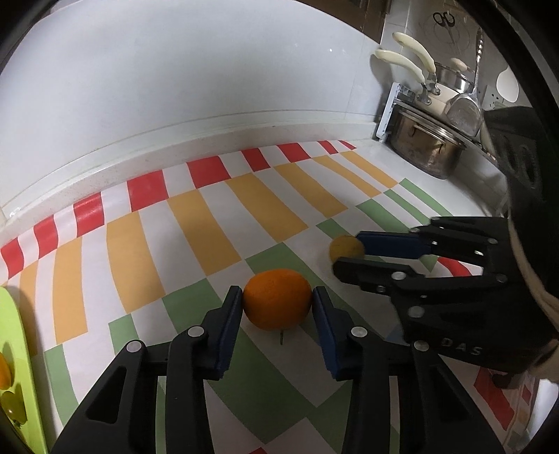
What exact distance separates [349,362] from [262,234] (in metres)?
0.135

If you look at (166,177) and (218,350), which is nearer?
(218,350)

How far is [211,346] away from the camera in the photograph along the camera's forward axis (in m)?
0.071

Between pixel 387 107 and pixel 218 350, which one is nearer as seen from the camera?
pixel 218 350

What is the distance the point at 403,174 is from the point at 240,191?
0.985ft

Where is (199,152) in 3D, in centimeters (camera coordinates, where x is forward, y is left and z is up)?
(23.2, 9.3, 10.2)

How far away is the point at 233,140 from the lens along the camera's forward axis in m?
0.252

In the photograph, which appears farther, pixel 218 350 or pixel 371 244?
pixel 371 244

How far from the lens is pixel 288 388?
0.336ft

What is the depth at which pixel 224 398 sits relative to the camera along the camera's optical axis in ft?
0.305

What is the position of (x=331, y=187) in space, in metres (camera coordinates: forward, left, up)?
(0.259, -0.069, 0.063)

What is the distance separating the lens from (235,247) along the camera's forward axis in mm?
172

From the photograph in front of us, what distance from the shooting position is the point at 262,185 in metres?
0.237

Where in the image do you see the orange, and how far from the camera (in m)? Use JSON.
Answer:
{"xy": [277, 299], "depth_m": 0.105}

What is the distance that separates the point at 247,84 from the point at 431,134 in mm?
378

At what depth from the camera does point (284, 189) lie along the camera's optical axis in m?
0.239

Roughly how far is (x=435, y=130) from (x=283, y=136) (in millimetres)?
334

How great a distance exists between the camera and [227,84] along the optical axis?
20.7 centimetres
